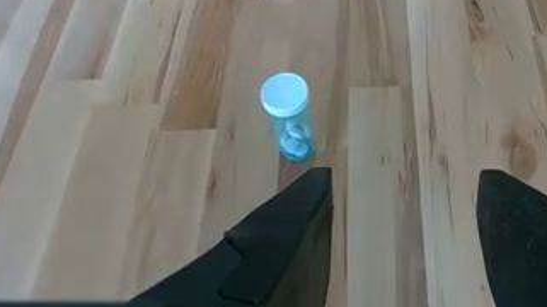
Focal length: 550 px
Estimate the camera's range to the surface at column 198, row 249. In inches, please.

Around 13.4 inches.

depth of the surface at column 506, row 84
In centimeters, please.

Depth: 35.6 centimeters.

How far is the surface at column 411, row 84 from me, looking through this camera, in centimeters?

It's 37.0 centimeters away.

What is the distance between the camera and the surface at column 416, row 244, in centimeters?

It's roughly 31.7 centimeters from the lens.

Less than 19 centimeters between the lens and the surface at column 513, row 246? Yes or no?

yes

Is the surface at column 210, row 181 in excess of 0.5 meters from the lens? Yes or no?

no

